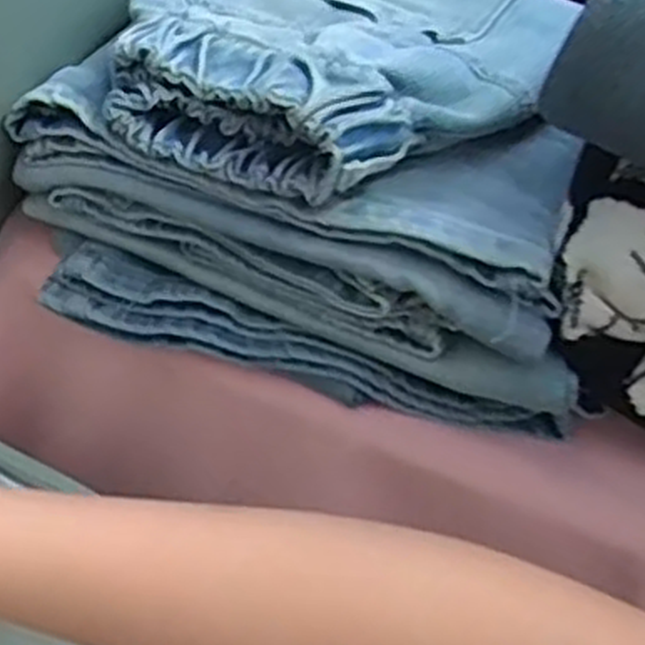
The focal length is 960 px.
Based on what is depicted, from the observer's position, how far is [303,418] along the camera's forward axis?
43.9 cm

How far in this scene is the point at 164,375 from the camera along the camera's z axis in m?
0.472

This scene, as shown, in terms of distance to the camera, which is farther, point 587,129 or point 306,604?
point 587,129

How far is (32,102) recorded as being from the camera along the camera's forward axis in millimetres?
413

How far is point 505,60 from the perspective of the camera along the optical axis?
1.435 feet

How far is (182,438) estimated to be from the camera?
493 millimetres

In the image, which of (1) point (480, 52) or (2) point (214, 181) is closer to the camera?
(2) point (214, 181)

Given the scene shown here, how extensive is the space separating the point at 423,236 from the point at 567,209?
70mm

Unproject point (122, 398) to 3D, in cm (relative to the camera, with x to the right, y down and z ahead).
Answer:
(-10.3, 3.9, 49.5)

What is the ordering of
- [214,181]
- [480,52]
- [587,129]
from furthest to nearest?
[480,52], [214,181], [587,129]

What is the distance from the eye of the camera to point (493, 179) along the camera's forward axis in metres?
0.414

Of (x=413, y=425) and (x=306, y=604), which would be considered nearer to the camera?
(x=306, y=604)

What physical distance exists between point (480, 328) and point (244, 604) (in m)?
0.147

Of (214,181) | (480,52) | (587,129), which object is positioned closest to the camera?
(587,129)

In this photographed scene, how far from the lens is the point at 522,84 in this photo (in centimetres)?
42.3

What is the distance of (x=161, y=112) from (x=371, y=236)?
0.342 ft

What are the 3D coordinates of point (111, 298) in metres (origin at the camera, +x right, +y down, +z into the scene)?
(-0.098, -0.011, 0.440)

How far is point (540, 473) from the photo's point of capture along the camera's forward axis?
0.423 metres

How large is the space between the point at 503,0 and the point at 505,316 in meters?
0.226

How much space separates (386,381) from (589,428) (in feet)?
0.277

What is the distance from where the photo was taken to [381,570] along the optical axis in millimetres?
291

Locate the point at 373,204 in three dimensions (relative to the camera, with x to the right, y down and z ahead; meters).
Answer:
(0.020, -0.047, 0.384)

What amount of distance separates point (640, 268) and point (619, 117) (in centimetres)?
6.1
